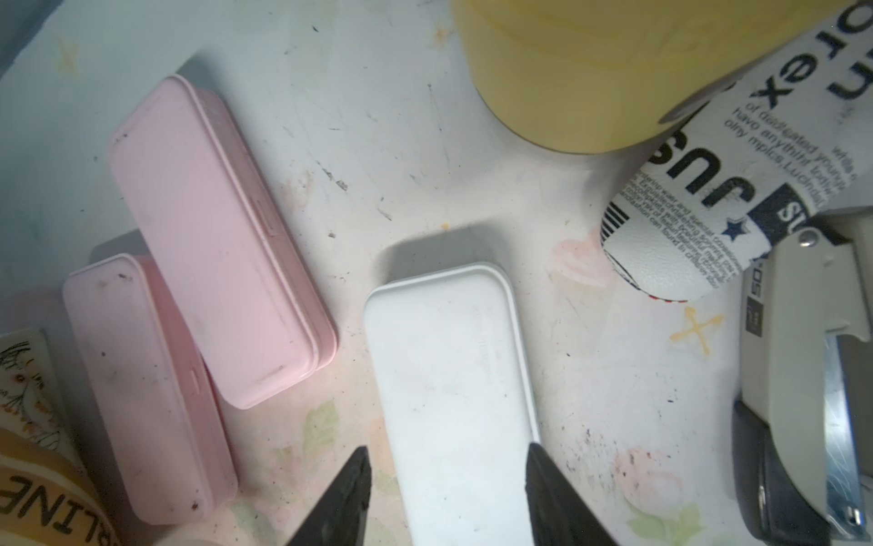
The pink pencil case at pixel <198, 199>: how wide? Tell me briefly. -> The pink pencil case at pixel <198, 199> has a width of 3.6 in.
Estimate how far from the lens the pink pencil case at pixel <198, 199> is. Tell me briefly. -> Along the camera's viewing axis, the pink pencil case at pixel <198, 199> is 7.9 in out.
